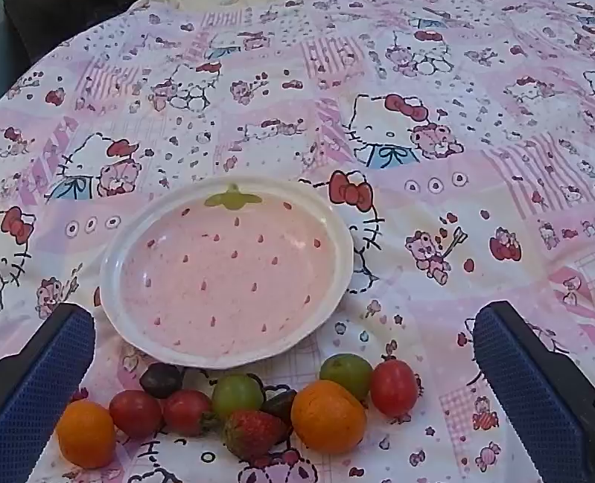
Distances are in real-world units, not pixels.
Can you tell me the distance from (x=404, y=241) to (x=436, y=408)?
145 mm

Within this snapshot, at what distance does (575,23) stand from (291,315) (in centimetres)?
69.9

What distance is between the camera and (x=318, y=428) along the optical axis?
0.775ft

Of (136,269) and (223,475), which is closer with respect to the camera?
(223,475)

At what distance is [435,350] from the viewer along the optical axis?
0.281 meters

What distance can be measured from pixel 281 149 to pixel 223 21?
0.497m

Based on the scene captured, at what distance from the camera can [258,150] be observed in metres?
0.455

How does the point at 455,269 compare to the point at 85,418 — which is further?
the point at 455,269

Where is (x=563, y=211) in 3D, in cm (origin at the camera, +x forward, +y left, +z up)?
(33.6, -22.0, 1.8)

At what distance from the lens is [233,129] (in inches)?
19.96

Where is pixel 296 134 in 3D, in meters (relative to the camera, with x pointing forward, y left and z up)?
(0.487, 0.001, 0.115)

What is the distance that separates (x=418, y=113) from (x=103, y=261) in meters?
0.351

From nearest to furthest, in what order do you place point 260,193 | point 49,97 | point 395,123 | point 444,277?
point 444,277 → point 260,193 → point 395,123 → point 49,97

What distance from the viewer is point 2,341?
11.96 inches

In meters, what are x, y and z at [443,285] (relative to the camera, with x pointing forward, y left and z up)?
(0.331, -0.108, -0.035)

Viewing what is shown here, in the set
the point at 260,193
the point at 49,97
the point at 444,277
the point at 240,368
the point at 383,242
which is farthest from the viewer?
the point at 49,97

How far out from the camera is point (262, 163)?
44.2cm

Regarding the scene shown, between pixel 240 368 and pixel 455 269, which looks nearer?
pixel 240 368

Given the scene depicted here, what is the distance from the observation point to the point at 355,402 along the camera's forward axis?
24.5cm

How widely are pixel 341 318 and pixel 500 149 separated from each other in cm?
23.0

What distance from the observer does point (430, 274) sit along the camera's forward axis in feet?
1.112

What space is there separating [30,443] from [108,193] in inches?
14.82

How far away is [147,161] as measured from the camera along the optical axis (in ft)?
1.517
